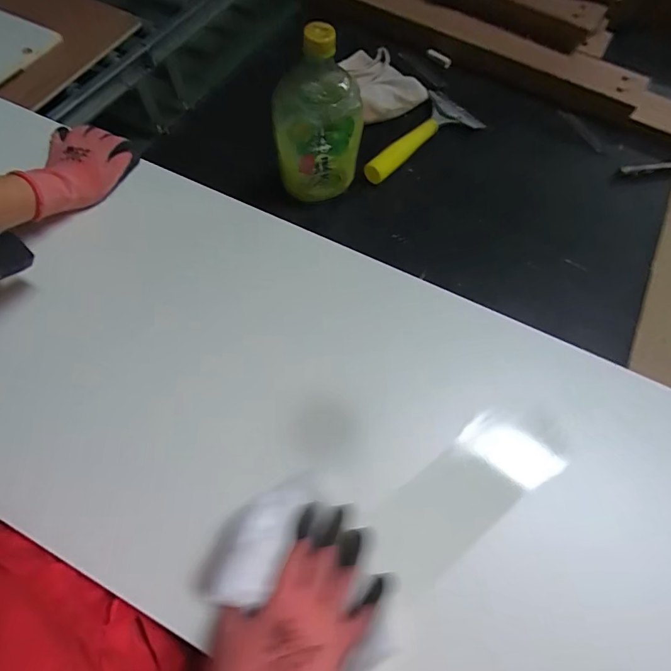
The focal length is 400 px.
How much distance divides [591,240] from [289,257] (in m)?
0.39

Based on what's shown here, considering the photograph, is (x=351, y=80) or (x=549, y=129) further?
(x=549, y=129)

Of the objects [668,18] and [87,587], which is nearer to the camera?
[87,587]

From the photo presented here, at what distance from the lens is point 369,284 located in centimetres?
48.2

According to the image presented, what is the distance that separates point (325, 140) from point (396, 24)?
369mm

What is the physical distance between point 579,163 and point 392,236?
30.4 cm

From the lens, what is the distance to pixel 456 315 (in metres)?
0.45

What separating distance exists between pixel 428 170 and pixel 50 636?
2.070ft

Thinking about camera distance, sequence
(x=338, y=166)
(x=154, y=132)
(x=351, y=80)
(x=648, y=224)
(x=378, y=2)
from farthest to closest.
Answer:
(x=154, y=132) > (x=378, y=2) > (x=648, y=224) > (x=338, y=166) > (x=351, y=80)

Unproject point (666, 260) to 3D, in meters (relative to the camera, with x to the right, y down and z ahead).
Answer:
(1.239, -0.281, 1.494)

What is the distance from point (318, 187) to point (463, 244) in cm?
19.8

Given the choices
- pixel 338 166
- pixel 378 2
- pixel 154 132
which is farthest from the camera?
pixel 154 132

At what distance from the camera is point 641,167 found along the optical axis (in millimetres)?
584

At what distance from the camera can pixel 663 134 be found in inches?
24.38

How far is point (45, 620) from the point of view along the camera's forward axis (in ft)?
1.02

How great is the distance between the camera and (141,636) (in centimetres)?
36.8

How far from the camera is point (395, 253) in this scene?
1.676ft

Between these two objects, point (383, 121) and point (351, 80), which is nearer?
point (351, 80)

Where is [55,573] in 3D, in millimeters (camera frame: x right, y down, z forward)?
(-249, 211, 355)

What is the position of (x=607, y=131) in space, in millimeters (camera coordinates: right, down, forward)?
(424, -317, 622)

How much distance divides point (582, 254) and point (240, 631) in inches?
21.61

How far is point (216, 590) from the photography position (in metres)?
0.29

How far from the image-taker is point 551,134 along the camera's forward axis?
582mm
